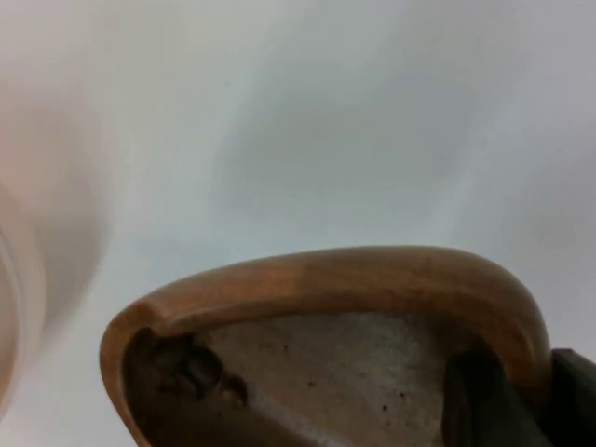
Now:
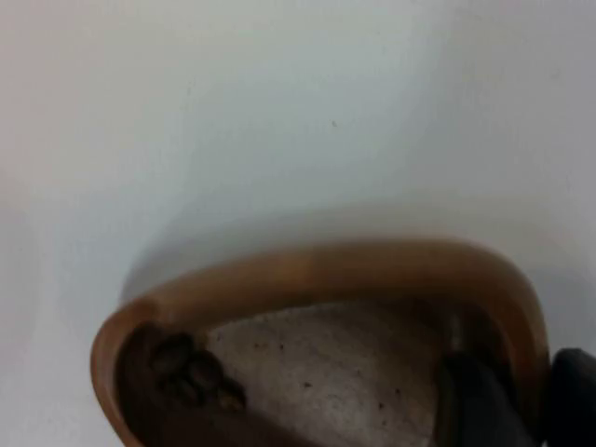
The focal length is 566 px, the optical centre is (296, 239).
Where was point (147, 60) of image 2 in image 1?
[308, 165]
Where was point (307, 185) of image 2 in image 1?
[380, 237]
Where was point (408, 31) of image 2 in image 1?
[441, 169]
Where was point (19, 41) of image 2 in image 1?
[244, 146]
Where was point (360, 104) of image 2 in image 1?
[413, 201]
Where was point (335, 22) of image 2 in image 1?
[405, 160]
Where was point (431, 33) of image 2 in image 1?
[452, 171]
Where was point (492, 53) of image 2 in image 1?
[480, 185]
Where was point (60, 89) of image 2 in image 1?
[261, 173]
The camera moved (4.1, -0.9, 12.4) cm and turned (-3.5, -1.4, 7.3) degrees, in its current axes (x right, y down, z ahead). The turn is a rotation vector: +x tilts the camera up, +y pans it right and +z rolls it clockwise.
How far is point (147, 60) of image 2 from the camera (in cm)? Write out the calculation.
In image 1: (308, 165)
Lens distortion: small
Without the rotation = (308, 165) rotated by (3.5, 1.4, -7.3) degrees = (310, 128)
Shift in x = 310 - 147 = 163 px
Pixels from centre = 310 - 296 = 14 px
Depth = (focal length * move right - pixels from centre * move ahead) / shift = (566 * 4.1 - 14 * 12.4) / 163 = (2320.6 - 173.6) / 163 = 2147 / 163 = 13.2 cm
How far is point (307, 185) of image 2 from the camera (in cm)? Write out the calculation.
In image 1: (380, 237)
Lens distortion: small
Without the rotation = (380, 237) rotated by (3.5, 1.4, -7.3) degrees = (391, 191)
Shift in x = 391 - 307 = 84 px
Pixels from centre = 391 - 296 = 95 px
Depth = (focal length * move right - pixels from centre * move ahead) / shift = (566 * 4.1 - 95 * 12.4) / 84 = (2320.6 - 1178) / 84 = 1142.6 / 84 = 13.6 cm
